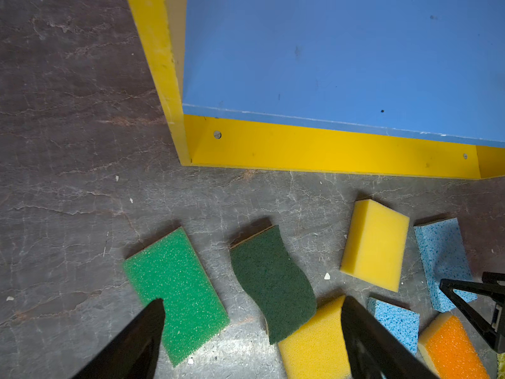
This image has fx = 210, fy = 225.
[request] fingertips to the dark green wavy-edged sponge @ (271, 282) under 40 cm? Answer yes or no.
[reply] yes
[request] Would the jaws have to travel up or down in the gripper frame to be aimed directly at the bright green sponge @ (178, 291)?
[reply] down
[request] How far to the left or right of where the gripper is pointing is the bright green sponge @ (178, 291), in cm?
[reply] left by 8 cm
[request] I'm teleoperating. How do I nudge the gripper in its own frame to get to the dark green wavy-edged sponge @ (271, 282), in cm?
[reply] right by 2 cm; down by 11 cm; forward by 11 cm
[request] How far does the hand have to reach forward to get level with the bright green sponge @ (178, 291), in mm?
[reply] around 93 mm
